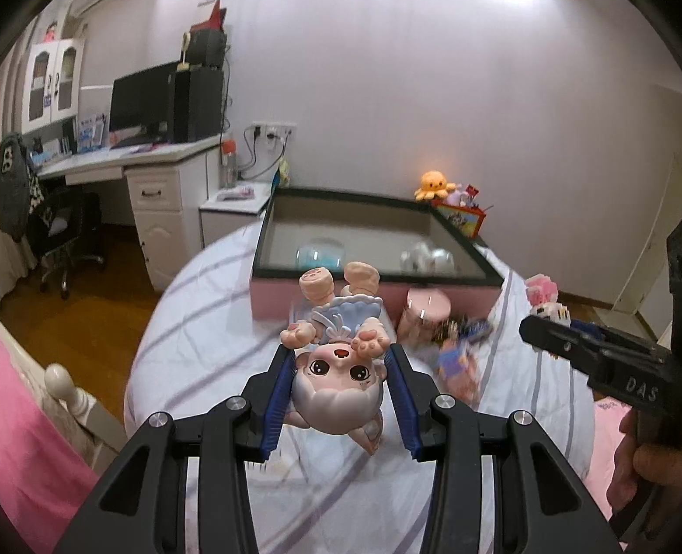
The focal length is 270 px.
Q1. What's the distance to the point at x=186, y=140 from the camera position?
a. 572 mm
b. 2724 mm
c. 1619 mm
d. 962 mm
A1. d.

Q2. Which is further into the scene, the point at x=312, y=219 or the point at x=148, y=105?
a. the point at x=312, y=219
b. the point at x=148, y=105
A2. b.

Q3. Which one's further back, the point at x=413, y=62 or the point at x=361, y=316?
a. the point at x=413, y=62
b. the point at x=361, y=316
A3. a.

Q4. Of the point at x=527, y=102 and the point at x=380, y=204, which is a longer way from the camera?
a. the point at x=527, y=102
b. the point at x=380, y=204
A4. a.

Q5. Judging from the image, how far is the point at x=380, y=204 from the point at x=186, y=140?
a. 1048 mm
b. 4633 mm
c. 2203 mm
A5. a.

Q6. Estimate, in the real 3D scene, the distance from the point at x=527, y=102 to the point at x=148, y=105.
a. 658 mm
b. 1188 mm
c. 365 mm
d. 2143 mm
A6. d.

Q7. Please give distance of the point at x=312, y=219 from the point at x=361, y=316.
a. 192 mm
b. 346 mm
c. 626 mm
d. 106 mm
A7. b.

